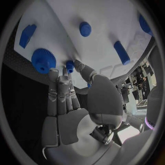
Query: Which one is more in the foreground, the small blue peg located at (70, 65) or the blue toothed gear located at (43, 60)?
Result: the blue toothed gear
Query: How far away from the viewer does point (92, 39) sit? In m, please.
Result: 0.063 m
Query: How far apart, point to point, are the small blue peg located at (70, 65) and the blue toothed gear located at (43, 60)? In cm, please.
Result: 6.0 cm
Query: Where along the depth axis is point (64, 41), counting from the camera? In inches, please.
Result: 2.7 in
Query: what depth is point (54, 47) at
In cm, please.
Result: 7.1 cm
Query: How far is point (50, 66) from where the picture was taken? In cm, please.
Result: 9.1 cm
